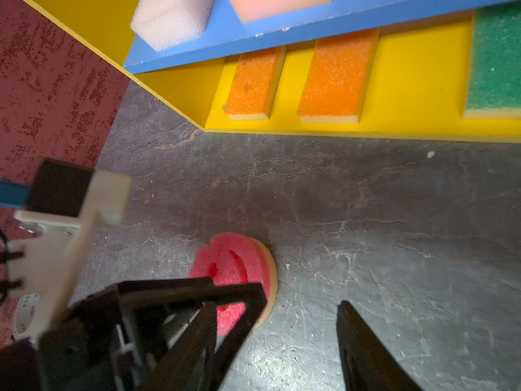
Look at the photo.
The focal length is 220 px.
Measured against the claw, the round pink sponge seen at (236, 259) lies left.
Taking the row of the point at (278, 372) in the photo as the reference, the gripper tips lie above it.
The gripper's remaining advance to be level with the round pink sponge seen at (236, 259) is 12 centimeters.
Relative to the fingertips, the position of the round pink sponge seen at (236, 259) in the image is higher.
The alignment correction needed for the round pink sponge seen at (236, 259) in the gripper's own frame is 4 centimeters to the left and 8 centimeters down.
